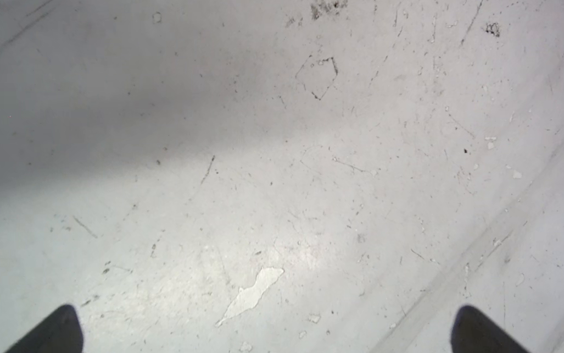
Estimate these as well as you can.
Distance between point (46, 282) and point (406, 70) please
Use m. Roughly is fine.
The real-world distance between point (46, 282) and point (406, 70) is approximately 0.20m.
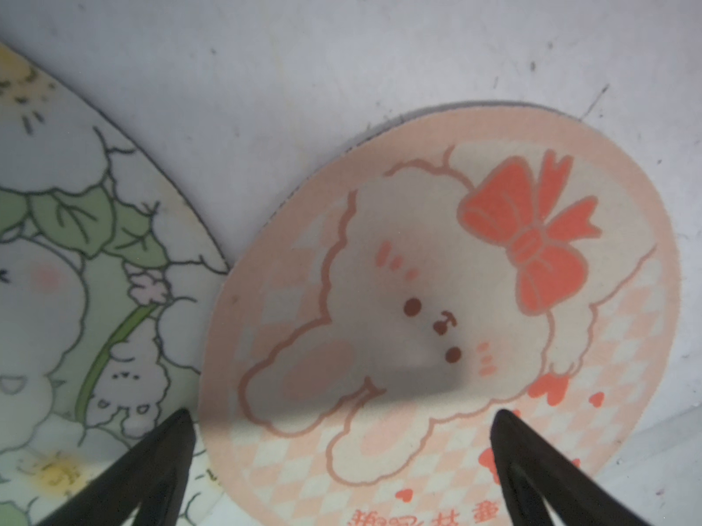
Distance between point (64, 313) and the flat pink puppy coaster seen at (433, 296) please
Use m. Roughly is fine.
The real-world distance between point (64, 313) and the flat pink puppy coaster seen at (433, 296) is approximately 0.10m.
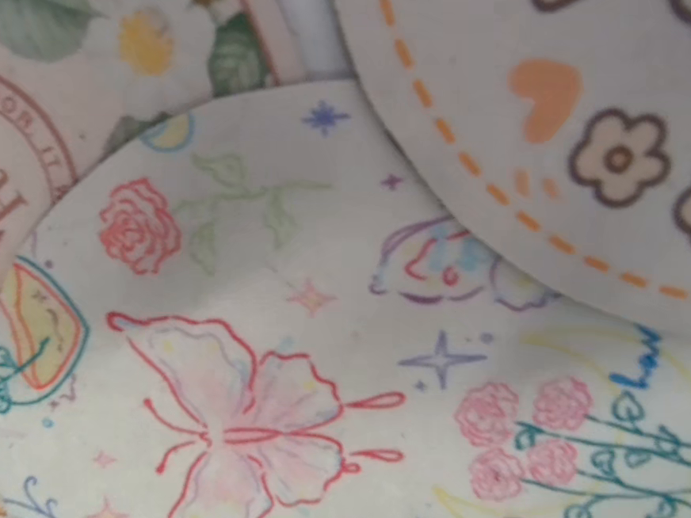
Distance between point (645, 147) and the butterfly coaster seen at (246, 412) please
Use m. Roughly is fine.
The real-world distance between point (645, 147) and the butterfly coaster seen at (246, 412) is approximately 0.10m.
